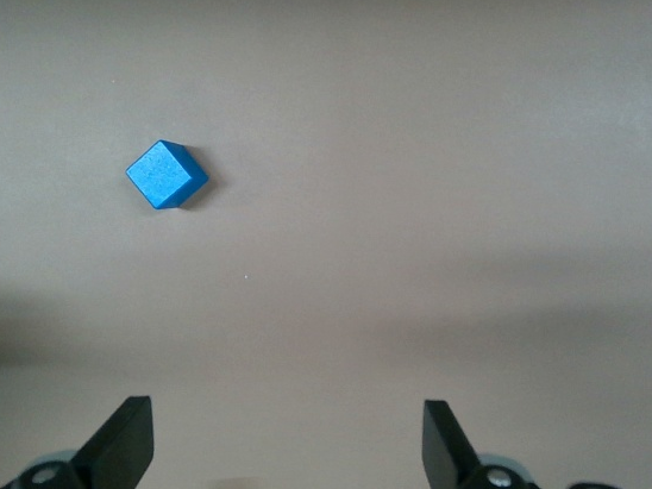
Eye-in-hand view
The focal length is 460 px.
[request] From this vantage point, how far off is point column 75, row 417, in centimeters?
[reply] I'd estimate 52.7 cm.
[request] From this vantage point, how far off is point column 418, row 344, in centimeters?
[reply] I'd estimate 49.1 cm.
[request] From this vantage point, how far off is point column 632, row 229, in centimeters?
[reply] I'd estimate 46.3 cm.
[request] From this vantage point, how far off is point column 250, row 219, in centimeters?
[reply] I'd estimate 48.5 cm.
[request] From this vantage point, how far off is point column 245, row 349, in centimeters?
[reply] I'd estimate 50.4 cm.
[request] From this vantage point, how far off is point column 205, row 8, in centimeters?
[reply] I'd estimate 46.2 cm.
